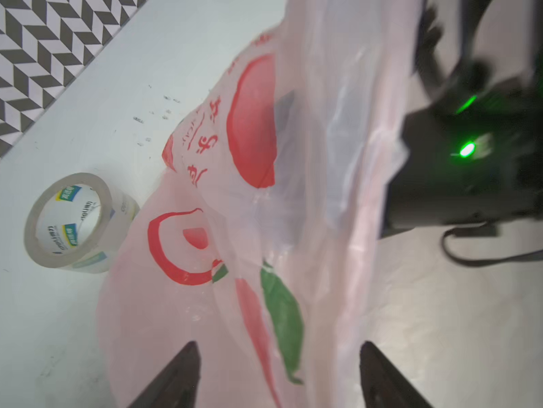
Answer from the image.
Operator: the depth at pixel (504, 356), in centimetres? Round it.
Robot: 20 centimetres.
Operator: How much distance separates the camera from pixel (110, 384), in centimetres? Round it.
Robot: 23 centimetres.
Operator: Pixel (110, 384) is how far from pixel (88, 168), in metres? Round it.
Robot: 0.26 metres.
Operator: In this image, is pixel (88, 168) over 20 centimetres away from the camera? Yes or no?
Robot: Yes.
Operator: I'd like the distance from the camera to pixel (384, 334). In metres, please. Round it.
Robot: 0.21 metres.
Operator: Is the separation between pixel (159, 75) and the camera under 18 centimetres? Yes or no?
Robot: No.
